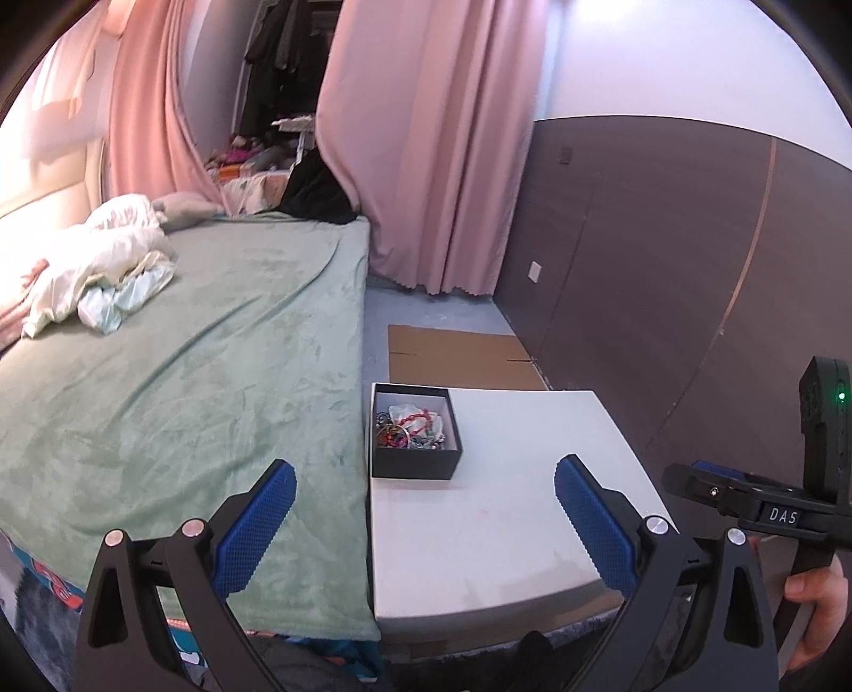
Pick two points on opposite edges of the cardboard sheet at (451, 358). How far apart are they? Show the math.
Physical span ≈ 68.6 cm
Opposite edges: (389, 353), (533, 365)
Span in pixels = √((533 - 389)² + (365 - 353)²) = 144 px
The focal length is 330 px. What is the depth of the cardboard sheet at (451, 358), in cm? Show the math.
Distance from the camera = focal length · physical span / span in pixels = 330 · 68.6 / 144 = 157.2 cm
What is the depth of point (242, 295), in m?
0.735
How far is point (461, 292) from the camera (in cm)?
211.4
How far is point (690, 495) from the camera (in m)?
0.131
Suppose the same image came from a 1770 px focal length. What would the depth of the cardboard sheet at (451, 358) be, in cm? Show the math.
Distance from the camera = focal length · physical span / span in pixels = 1770 · 68.6 / 144 = 843.2 cm
